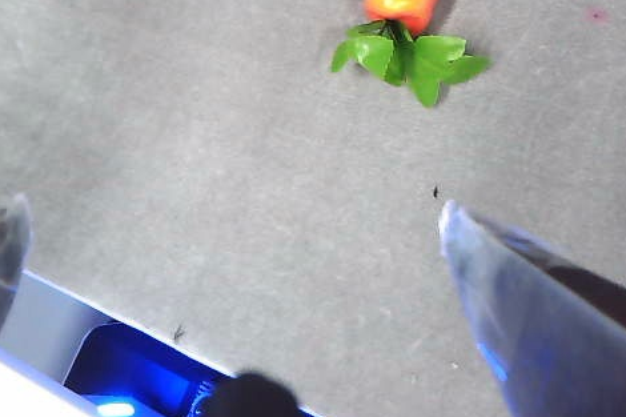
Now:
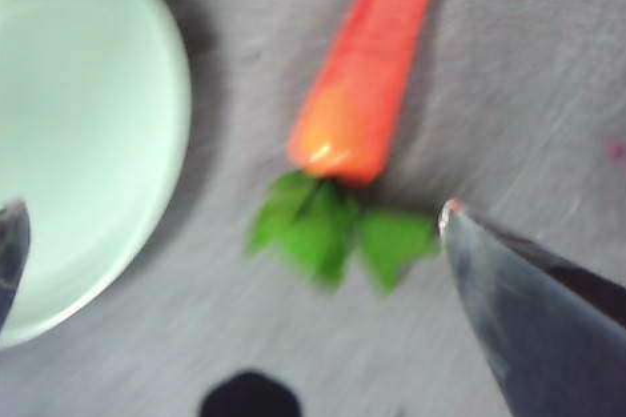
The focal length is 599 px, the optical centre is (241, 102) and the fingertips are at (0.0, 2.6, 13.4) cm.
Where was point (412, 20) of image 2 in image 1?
out of view
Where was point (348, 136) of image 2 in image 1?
out of view
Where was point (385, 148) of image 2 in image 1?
[433, 4]
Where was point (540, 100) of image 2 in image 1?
out of view
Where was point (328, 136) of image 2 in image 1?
out of view
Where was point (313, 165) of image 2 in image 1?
[381, 11]
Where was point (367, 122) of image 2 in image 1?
out of view
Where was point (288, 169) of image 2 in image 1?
[358, 24]
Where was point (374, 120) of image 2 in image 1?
out of view
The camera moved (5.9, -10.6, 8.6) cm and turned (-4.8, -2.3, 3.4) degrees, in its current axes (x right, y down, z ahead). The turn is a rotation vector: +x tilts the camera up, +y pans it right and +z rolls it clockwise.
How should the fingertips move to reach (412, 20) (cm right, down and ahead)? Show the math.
Match in image 1: out of view, so can't triangulate
Estimated depth ≈ 25.3 cm
Right of the camera = (x − centre x) × depth / focal length = (412 − 241) × 25.3 / 599 = 7.2 cm
Down from the camera = (y − centre y) × depth / focal length = (20 − 102) × 25.3 / 599 = -3.5 cm
From the fingertips = (right, down, depth) − fingertips = (7.2, -3.5, 25.3) − (0.0, 2.6, 13.4) = (7.2, -6.1, 11.9) cm
Would the fingertips close on that exact spot? no
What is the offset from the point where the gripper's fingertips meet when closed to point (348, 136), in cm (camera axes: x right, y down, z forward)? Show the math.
Match in image 1: out of view, so can't triangulate
Estimated depth ≈ 23.5 cm
Right of the camera = (x − centre x) × depth / focal length = (348 − 241) × 23.5 / 599 = 4.2 cm
Down from the camera = (y − centre y) × depth / focal length = (136 − 102) × 23.5 / 599 = 1.3 cm
From the fingertips = (right, down, depth) − fingertips = (4.2, 1.3, 23.5) − (0.0, 2.6, 13.4) = (4.2, -1.3, 10.1) cm
Would the fingertips close on that exact spot? no
